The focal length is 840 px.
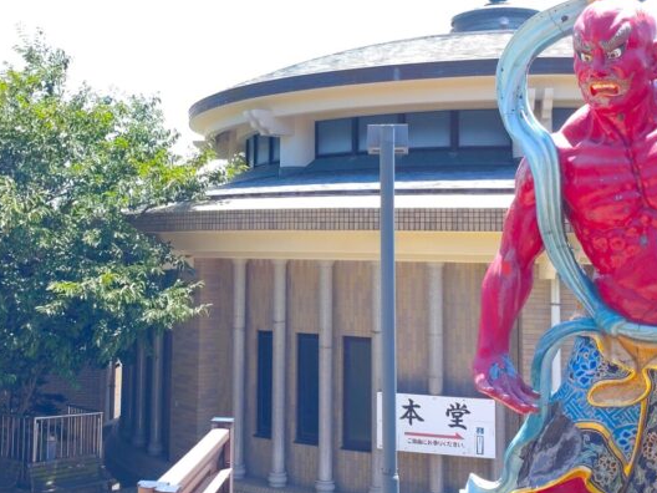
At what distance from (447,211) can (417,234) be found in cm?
96

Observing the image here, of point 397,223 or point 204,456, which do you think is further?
point 397,223

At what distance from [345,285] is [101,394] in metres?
7.20

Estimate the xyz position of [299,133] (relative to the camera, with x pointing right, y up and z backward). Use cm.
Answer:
(-58, 219, -1619)

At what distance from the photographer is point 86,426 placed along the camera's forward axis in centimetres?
1470

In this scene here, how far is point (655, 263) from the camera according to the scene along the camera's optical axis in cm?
514

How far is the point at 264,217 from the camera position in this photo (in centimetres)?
1233

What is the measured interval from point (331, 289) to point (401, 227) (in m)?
2.21

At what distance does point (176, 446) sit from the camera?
14.9 meters

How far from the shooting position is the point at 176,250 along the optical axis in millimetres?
14588

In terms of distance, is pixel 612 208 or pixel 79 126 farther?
pixel 79 126

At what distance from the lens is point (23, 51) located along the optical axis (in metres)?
16.9

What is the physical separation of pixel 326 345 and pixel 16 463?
224 inches

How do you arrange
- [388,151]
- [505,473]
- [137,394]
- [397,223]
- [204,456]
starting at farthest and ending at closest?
[137,394] > [397,223] > [388,151] > [505,473] > [204,456]

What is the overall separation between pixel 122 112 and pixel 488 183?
797cm

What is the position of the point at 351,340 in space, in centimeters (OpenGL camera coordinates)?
(32, -140, -1298)

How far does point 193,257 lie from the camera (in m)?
14.6

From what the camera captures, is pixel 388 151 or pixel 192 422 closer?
pixel 388 151

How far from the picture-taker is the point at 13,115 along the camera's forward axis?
42.1 feet

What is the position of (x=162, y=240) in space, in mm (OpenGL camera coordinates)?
(-2925, 96, -14560)

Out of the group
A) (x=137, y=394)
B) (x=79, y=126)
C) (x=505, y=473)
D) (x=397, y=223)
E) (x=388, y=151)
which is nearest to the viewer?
(x=505, y=473)

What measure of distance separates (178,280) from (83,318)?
1840 mm

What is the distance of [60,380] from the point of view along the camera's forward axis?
1809 centimetres
